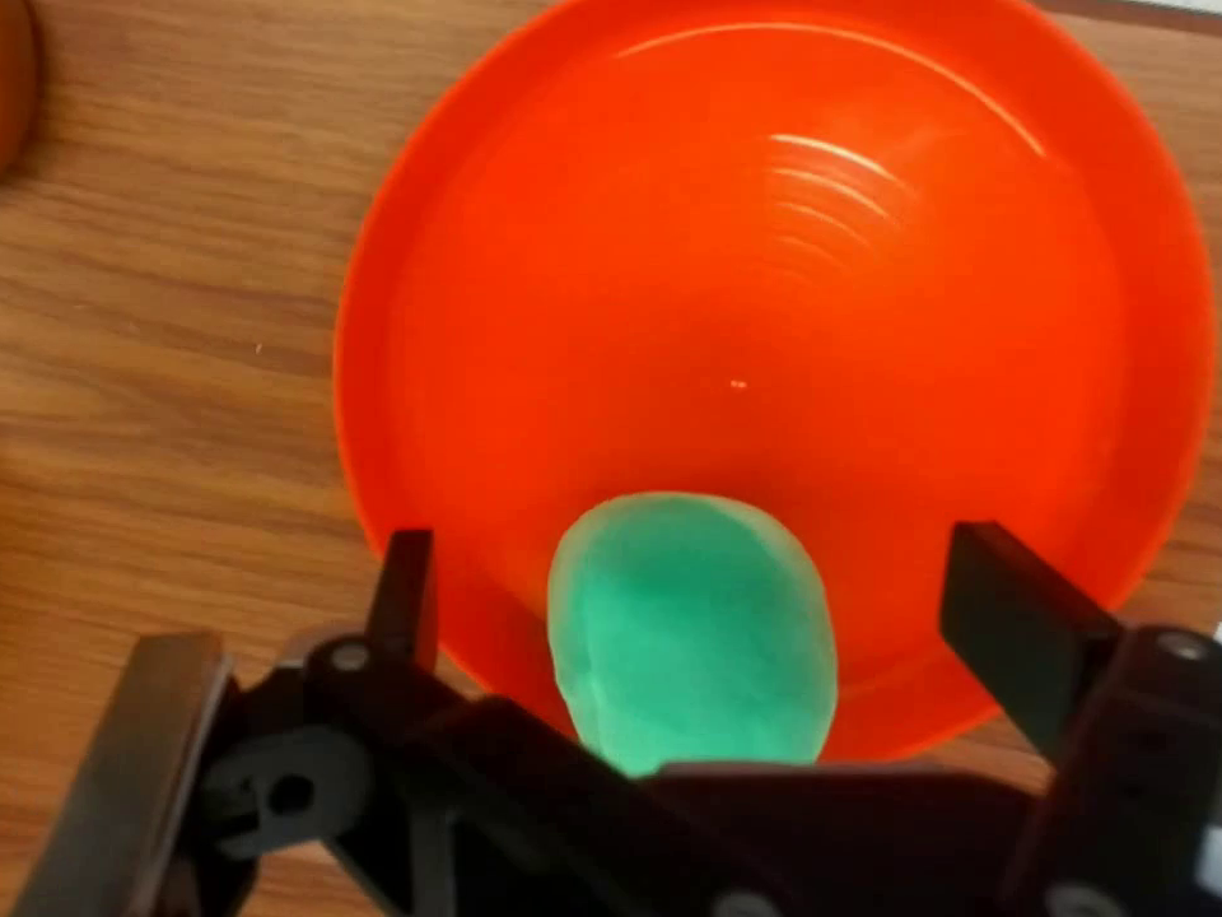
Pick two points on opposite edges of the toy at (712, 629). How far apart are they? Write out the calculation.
Real span ~ 5.7 cm
Opposite edges: (549, 641), (827, 621)
Apparent span = sqrt((827 - 549)**2 + (641 - 621)**2) = 279 px
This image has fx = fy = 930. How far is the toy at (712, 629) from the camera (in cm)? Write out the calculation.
Distance = focal length * real span / apparent span = 930 * 5.7 / 279 = 19.0 cm
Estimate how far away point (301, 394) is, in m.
0.237
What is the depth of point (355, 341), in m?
0.222
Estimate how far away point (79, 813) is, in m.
0.088
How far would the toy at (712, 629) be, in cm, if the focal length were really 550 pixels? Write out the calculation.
Distance = focal length * real span / apparent span = 550 * 5.7 / 279 = 11.2 cm
